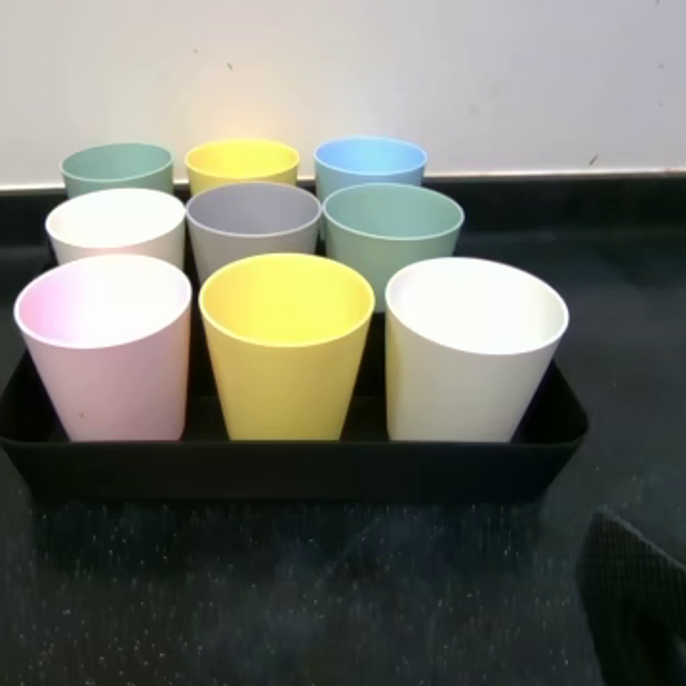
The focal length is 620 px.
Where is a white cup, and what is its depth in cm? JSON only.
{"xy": [477, 315], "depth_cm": 29.0}
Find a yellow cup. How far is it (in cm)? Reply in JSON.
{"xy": [286, 303], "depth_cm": 30.3}
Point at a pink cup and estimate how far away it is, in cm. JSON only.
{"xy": [103, 307], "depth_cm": 29.3}
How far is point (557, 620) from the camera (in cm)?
23.6
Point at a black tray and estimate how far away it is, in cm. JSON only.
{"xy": [201, 467], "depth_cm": 27.5}
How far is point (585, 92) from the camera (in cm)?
46.1
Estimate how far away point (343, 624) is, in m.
0.237
